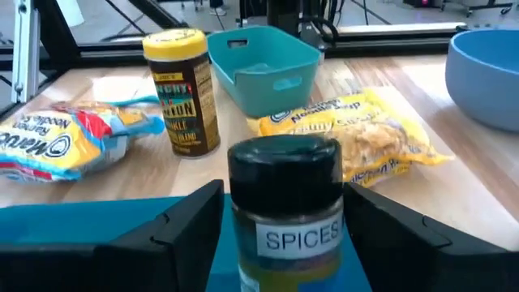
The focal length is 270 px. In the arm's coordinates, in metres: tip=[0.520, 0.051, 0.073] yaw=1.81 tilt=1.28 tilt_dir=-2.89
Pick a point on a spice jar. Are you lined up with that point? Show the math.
Spice jar: pixel (283, 202)
Spot straight below the gripper: (284, 192)
Offset right in the image ≈ -0.003 m
Offset up in the image ≈ -0.023 m
Image right, in the arm's axes = (cos(yaw), sin(yaw)) = (cos(1.81), sin(1.81)) = (-0.237, 0.972)
Image up, in the arm's axes = (-sin(yaw), cos(yaw)) = (-0.972, -0.237)
Move = offset right · image right + offset up · image up = -0.003 · (-0.237, 0.972) + (-0.023) · (-0.972, -0.237) = (0.023, 0.003) m
New position = tip + move = (0.520, 0.051) + (0.023, 0.003) = (0.543, 0.054) m
Length of the move = √(0.023² + 0.003²) = 0.023 m
Lined up (within 0.02 m)? 0.023 ≥ 0.02, so no
